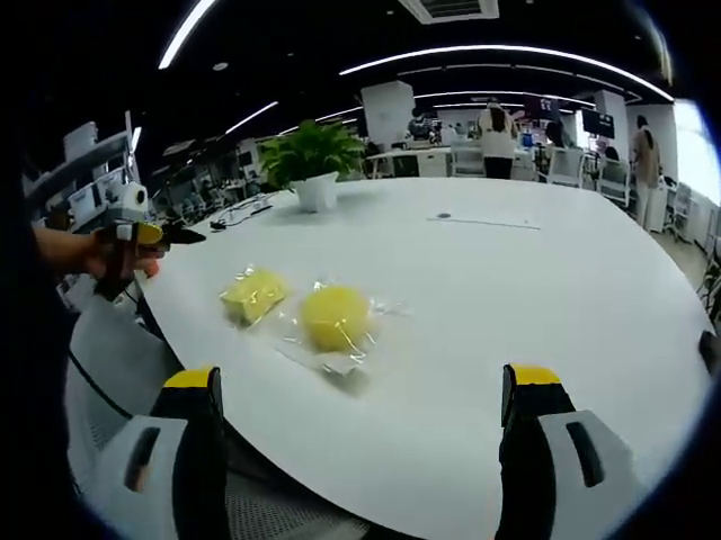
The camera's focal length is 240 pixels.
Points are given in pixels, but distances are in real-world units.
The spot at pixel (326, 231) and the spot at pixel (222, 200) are 229 in apart.
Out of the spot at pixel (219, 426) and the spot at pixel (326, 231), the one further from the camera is the spot at pixel (326, 231).
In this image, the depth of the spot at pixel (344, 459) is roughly 6 in.
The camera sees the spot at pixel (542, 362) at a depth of 7 in.
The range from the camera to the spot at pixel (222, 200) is 200 in.
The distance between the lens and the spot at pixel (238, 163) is 201 in.
